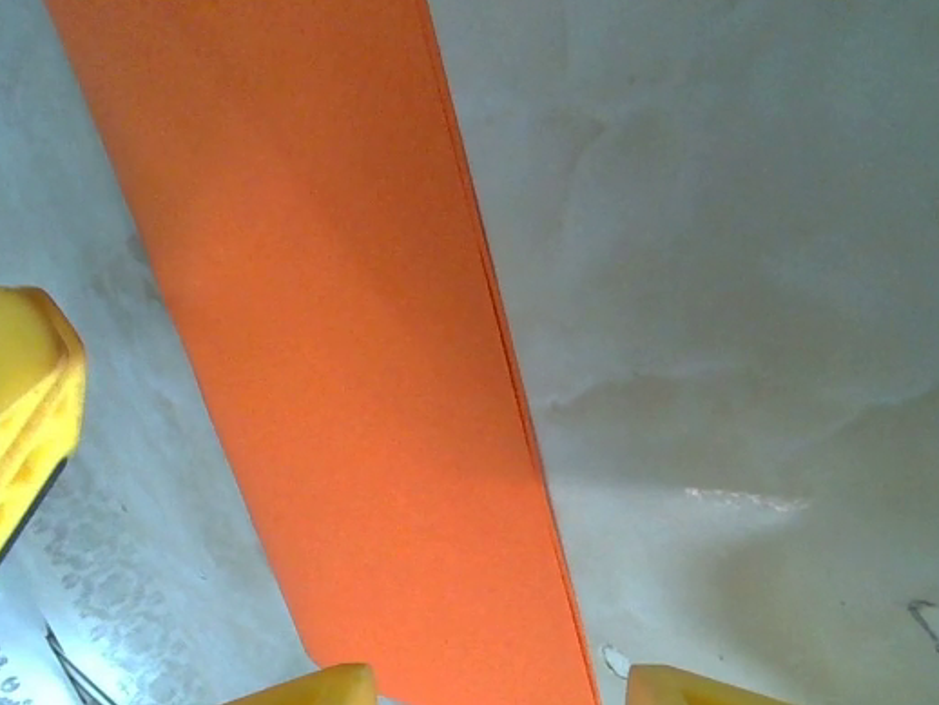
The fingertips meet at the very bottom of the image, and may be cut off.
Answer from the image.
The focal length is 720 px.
how far forward must the claw go to be level with the orange sheet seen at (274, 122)
Answer in m. Return JSON.
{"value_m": 0.055}
What vertical correction in the tool frame aligns the tool tip with the orange sheet? Answer in m. Return JSON. Count down as positive.
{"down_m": -0.067}
Would the gripper have to move left or right to meet the orange sheet? Return JSON.
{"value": "left"}
